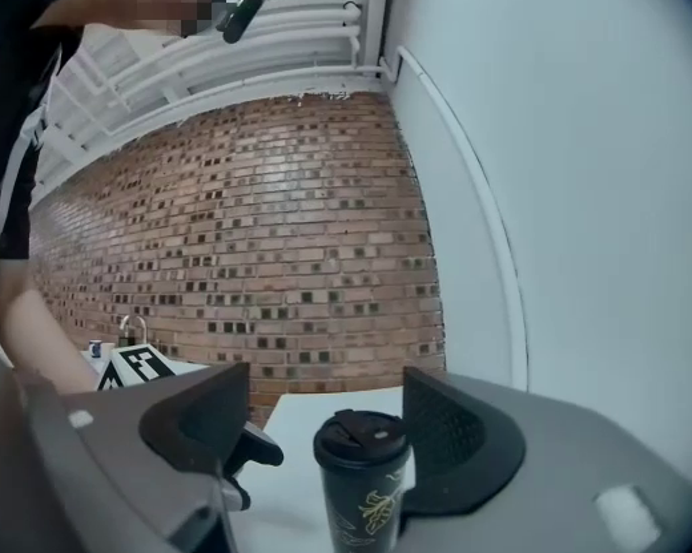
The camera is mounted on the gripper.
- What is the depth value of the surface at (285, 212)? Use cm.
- The surface at (285, 212) lies at roughly 85.6 centimeters from the camera.
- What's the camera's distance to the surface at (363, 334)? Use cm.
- In camera coordinates, the surface at (363, 334) has a depth of 78.1 centimeters.
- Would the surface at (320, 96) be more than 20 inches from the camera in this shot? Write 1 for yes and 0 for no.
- 1
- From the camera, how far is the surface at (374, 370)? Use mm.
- Along the camera's viewing axis, the surface at (374, 370) is 758 millimeters out.
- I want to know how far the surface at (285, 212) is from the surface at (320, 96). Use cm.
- Going straight from the surface at (285, 212) to the surface at (320, 96) covers 90.0 centimeters.
